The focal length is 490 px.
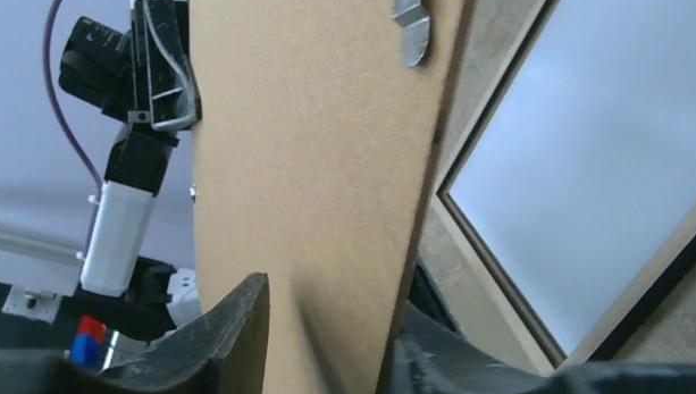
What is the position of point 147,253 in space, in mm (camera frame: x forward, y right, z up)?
(930, -388, -109)

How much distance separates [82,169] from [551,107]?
74.5 cm

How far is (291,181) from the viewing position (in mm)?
145

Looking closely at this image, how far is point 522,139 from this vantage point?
22.55 inches

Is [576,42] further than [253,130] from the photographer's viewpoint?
Yes

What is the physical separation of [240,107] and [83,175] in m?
0.755

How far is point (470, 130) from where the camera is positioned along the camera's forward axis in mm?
658

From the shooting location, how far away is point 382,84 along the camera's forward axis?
9.0cm

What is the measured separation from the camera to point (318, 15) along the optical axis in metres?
0.119

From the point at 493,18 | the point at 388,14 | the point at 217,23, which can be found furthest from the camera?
the point at 493,18

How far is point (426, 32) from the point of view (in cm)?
7.7

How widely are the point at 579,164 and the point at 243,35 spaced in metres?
0.394

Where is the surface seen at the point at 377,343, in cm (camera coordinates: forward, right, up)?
(10.0, 0.6, -2.9)

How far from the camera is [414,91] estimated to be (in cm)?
8.0

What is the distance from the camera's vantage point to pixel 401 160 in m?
0.086

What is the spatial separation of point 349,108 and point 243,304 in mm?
48

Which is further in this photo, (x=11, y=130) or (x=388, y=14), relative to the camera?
(x=11, y=130)

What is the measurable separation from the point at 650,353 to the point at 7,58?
92.5 centimetres

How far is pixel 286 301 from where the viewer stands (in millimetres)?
155

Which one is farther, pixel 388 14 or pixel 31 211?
pixel 31 211

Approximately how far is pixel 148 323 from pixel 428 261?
1.254 feet

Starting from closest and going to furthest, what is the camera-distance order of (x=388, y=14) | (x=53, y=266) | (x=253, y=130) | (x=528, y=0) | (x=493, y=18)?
1. (x=388, y=14)
2. (x=253, y=130)
3. (x=528, y=0)
4. (x=493, y=18)
5. (x=53, y=266)

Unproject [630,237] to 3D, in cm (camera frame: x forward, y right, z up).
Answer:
(41.4, 23.1, -3.4)
